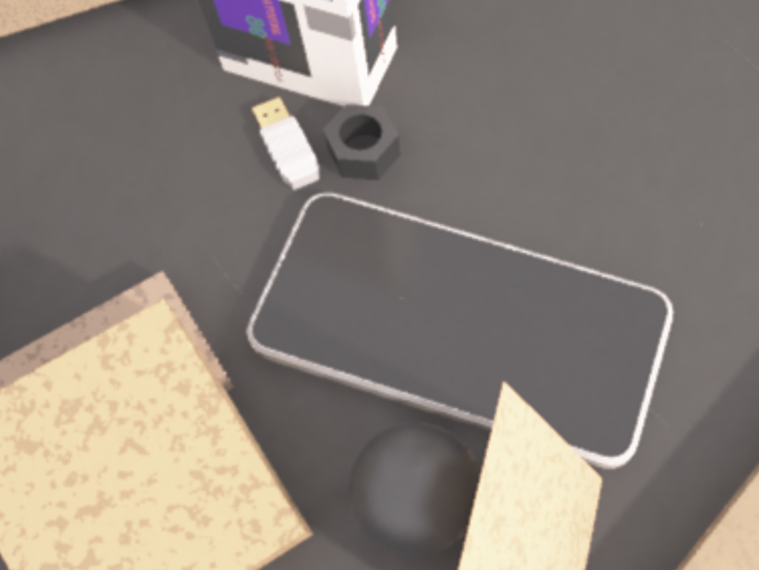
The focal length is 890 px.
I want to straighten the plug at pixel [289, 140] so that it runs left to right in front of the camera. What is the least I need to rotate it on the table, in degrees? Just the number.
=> 65
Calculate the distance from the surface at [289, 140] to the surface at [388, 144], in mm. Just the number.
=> 41
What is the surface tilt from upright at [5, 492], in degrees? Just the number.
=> 79
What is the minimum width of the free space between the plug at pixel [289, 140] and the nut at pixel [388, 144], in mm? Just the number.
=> 7
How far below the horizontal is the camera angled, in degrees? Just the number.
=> 63
